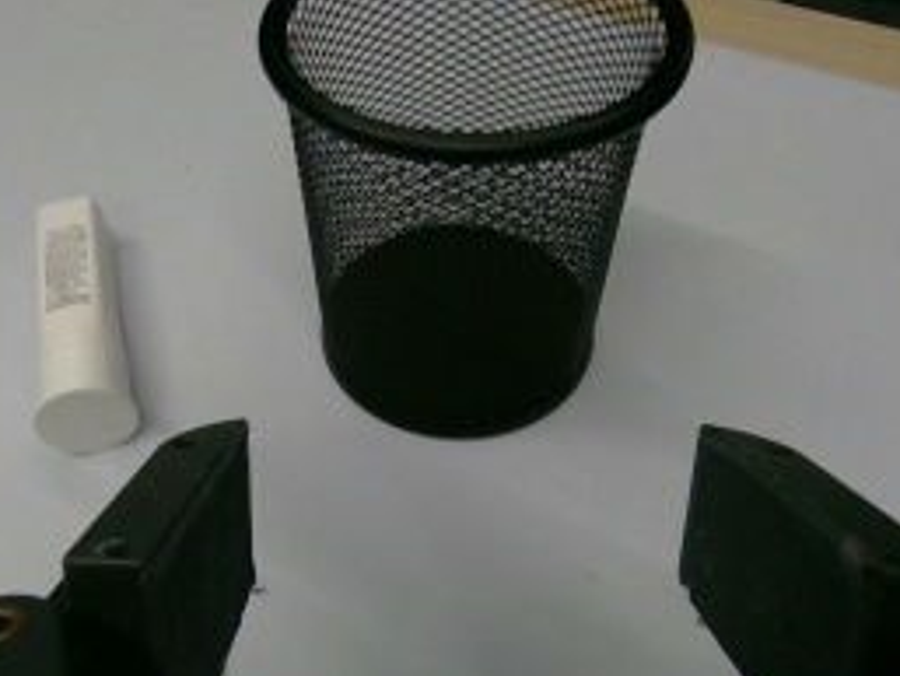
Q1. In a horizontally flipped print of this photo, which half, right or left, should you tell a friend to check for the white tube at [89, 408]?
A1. right

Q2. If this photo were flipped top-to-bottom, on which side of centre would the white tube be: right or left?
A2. left

